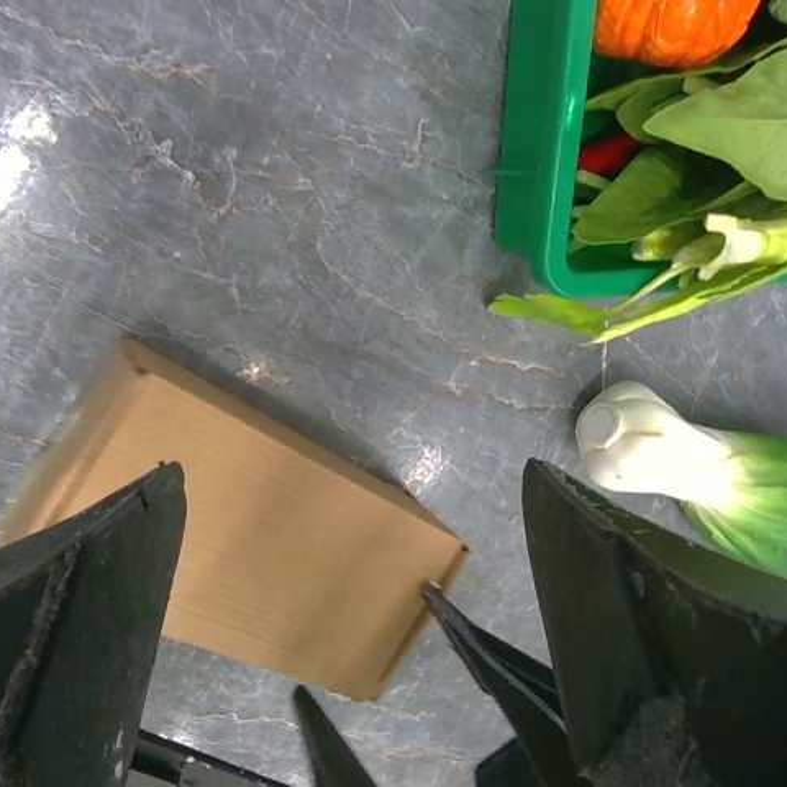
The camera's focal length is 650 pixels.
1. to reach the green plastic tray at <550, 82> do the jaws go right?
Yes
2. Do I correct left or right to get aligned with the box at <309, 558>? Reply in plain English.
The box at <309, 558> lies to the gripper's left.
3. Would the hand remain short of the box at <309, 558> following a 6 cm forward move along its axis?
No
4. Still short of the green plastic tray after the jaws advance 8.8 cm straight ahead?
Yes
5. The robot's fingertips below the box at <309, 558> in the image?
No.
